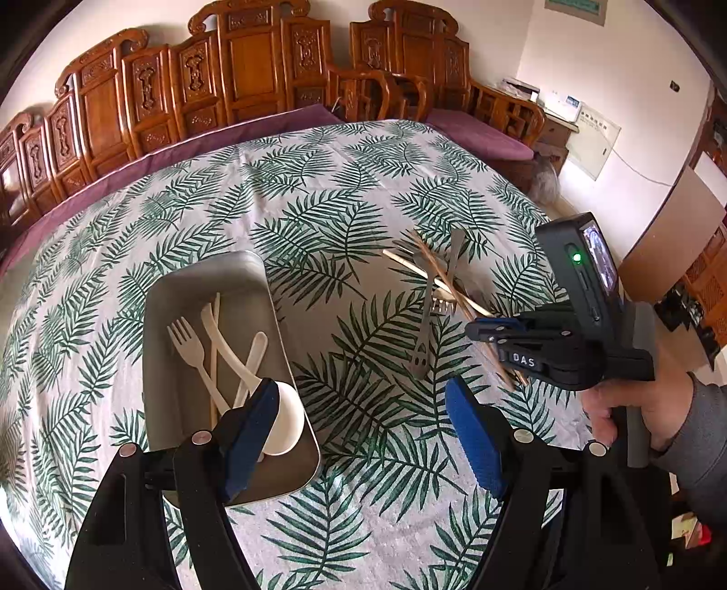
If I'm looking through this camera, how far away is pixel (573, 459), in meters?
approximately 0.063 m

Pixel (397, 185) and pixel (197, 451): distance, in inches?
approximately 17.6 in

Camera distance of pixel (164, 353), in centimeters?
approximately 20.7 cm

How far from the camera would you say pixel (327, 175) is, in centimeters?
approximately 42.6 cm

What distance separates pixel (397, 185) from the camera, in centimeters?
approximately 42.4 cm

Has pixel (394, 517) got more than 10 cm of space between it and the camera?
yes

